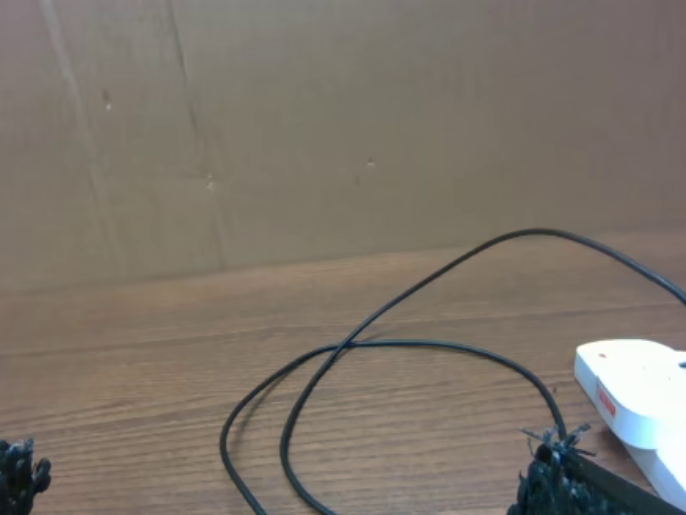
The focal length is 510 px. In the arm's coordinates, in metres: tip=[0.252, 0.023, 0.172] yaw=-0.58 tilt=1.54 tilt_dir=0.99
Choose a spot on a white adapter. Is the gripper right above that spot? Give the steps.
White adapter: pixel (680, 416)
Where the gripper would land: below the picture
Gap right in the picture ≈ 0.186 m
Gap up in the picture ≈ 0.134 m
Picture right, in the arm's axes = (cos(yaw), sin(yaw)) = (cos(-0.58), sin(-0.58)) = (0.836, -0.548)
Picture up, in the arm's axes = (-sin(yaw), cos(yaw)) = (0.548, 0.836)
Move = gap right * picture right + gap up * picture up = 0.186 * (0.836, -0.548) + 0.134 * (0.548, 0.836) = (0.229, 0.010) m
New position = tip + move = (0.252, 0.023) + (0.229, 0.010) = (0.481, 0.033) m
Distance to move = sqrt(0.229^2 + 0.010^2) = 0.229 m
Lined up (within 0.02 m)? 0.229 >= 0.02, so no
